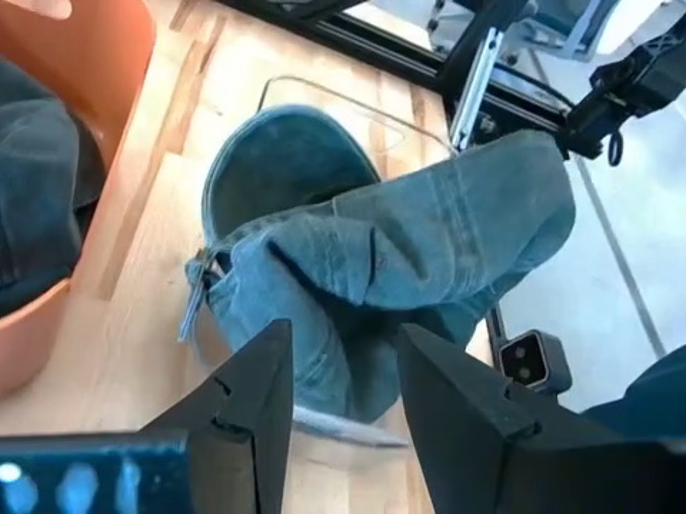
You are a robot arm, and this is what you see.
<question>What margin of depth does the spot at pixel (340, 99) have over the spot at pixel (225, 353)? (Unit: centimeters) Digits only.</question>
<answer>27.0</answer>
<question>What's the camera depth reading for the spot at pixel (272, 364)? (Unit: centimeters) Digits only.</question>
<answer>8.0</answer>
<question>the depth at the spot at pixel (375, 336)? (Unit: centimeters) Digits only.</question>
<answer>26.0</answer>
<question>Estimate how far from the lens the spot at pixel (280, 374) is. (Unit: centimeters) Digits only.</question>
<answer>7.9</answer>
